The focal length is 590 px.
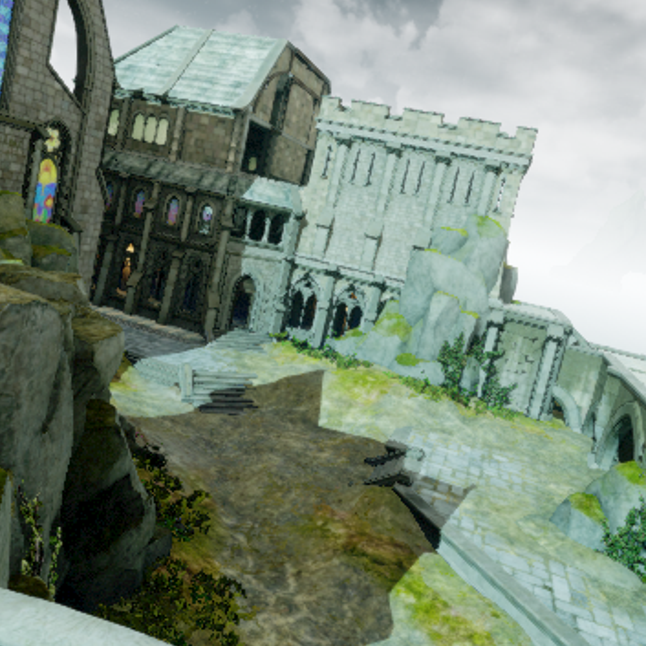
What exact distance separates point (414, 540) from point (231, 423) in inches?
431

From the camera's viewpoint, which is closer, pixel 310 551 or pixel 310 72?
pixel 310 551

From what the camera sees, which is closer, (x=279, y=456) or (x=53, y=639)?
(x=53, y=639)

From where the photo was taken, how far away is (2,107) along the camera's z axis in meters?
25.9

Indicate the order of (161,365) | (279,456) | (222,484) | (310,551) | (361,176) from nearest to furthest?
(310,551)
(222,484)
(279,456)
(161,365)
(361,176)

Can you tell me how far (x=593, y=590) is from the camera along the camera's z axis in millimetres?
18579

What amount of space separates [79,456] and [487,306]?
26.8m

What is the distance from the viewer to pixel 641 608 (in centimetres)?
1813

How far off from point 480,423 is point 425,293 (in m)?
8.50

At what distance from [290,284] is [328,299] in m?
2.99

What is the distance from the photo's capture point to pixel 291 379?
106 feet

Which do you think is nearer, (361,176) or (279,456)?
(279,456)

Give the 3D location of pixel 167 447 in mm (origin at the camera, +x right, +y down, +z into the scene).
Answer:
(-6170, 4846, 23813)

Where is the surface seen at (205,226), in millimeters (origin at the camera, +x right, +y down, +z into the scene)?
(-8201, -6953, 40848)

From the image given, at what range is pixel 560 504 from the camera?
22.1 meters

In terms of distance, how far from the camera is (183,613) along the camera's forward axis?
1514 centimetres

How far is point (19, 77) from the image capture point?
85.9 ft

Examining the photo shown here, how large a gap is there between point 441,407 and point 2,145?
25.2 meters

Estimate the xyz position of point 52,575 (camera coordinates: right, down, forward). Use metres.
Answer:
(-5.56, 5.14, 12.55)

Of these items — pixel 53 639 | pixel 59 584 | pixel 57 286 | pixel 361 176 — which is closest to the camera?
pixel 53 639

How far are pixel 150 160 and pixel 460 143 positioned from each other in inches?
806

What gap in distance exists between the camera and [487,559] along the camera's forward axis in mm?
18974

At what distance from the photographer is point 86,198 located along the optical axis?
106ft
